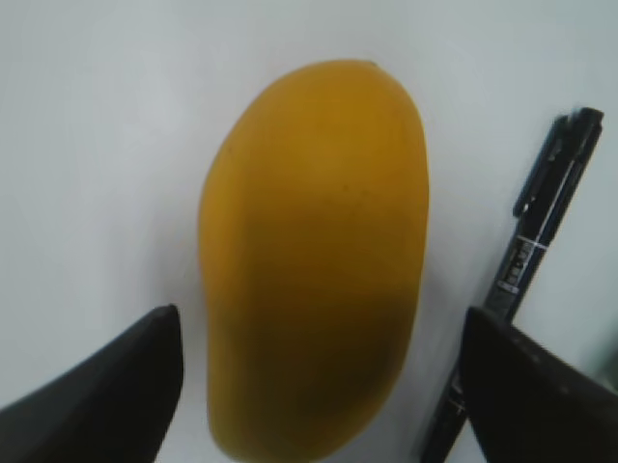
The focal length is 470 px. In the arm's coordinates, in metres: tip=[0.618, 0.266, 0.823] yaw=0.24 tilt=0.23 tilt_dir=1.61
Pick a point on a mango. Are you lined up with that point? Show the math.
Mango: pixel (314, 255)
Where the gripper would land: (318, 340)
Offset right in the picture ≈ -0.002 m
Offset up in the picture ≈ 0.024 m
Picture right, in the arm's axes = (cos(yaw), sin(yaw)) = (cos(0.24), sin(0.24)) = (0.971, 0.238)
Picture up, in the arm's axes = (-sin(yaw), cos(yaw)) = (-0.238, 0.971)
Move = offset right * picture right + offset up * picture up = -0.002 * (0.971, 0.238) + 0.024 * (-0.238, 0.971) = (-0.008, 0.023) m
New position = tip + move = (0.618, 0.266) + (-0.008, 0.023) = (0.610, 0.289) m
Distance to move = sqrt((-0.008)^2 + 0.023^2) = 0.024 m
Lined up (within 0.02 m)? 0.024 >= 0.02, so no
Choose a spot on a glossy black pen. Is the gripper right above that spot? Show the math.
Glossy black pen: pixel (526, 265)
Where the gripper would land: (318, 340)
Offset right in the picture ≈ 0.071 m
Offset up in the picture ≈ 0.010 m
Picture right, in the arm's axes = (cos(yaw), sin(yaw)) = (cos(0.24), sin(0.24)) = (0.971, 0.238)
Picture up, in the arm's axes = (-sin(yaw), cos(yaw)) = (-0.238, 0.971)
Move = offset right * picture right + offset up * picture up = 0.071 * (0.971, 0.238) + 0.010 * (-0.238, 0.971) = (0.067, 0.027) m
New position = tip + move = (0.618, 0.266) + (0.067, 0.027) = (0.685, 0.293) m
Distance to move = sqrt(0.067^2 + 0.027^2) = 0.072 m
Lined up (within 0.02 m)? 0.072 >= 0.02, so no
